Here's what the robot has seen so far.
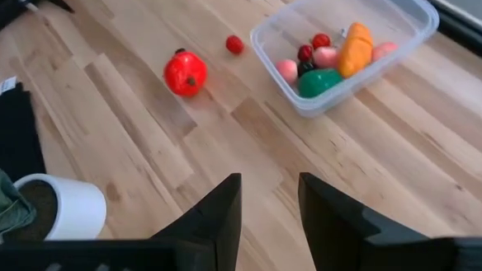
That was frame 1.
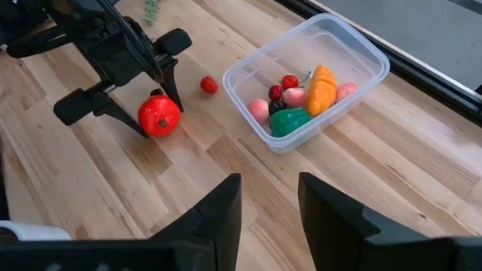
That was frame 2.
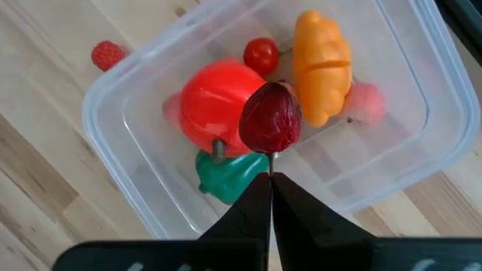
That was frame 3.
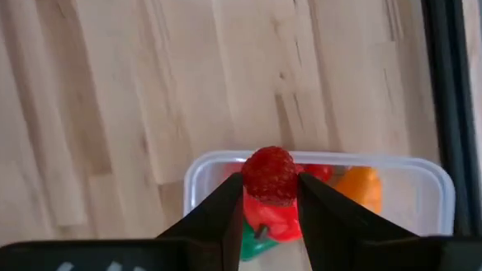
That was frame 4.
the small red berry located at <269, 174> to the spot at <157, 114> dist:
0.195 m
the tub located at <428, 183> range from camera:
0.247 m
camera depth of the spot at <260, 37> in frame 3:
0.187 m
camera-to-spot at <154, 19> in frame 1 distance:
0.464 m
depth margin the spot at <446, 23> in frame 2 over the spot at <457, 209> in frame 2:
1.212 m
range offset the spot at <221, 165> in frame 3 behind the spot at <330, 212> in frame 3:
0.111 m
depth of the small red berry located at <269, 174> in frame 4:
0.105 m
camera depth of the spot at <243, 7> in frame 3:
0.204 m
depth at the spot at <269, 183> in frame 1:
0.337 m
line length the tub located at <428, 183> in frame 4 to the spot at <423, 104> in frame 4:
0.075 m
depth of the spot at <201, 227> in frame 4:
0.063 m
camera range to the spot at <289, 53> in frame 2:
0.431 m
